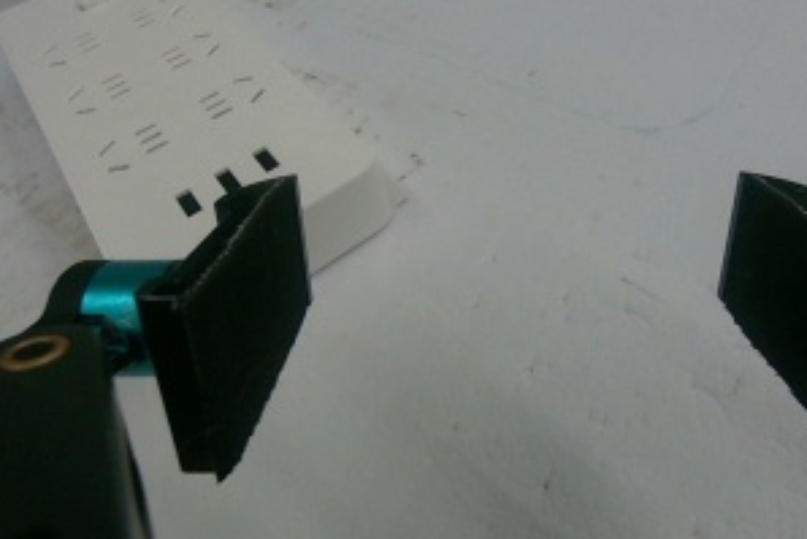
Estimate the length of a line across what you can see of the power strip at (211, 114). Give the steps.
Real size ≈ 8.4 cm
Edges: (71, 183), (293, 75)
Apparent size = √((293 - 71)² + (183 - 75)²) = 247 px
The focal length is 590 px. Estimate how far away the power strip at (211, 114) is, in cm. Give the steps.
Depth = focal length · real size / apparent size = 590 · 8.4 / 247 = 20.1 cm
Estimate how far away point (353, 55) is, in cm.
27.8
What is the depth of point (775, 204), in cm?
9.1
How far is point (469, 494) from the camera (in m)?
0.153
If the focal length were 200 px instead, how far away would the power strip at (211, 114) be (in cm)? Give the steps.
Depth = focal length · real size / apparent size = 200 · 8.4 / 247 = 6.8 cm
